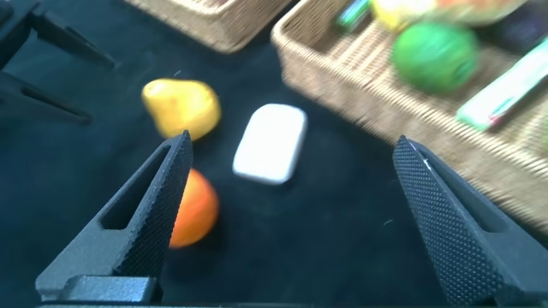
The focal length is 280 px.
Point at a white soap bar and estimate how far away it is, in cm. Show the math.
Location: (269, 148)
Edge pixels: (258, 182), (282, 105)
Apparent size = √((282 - 258)² + (182 - 105)²) = 81 px
Actual size ≈ 9.2 cm
Distance = focal length × actual size / apparent size = 280 × 9.2 / 81 = 31.8 cm
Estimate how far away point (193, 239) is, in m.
0.263
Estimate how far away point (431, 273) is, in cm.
23.0
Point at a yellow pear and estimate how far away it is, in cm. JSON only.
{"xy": [181, 101], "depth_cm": 30.5}
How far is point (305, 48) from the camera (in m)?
0.359
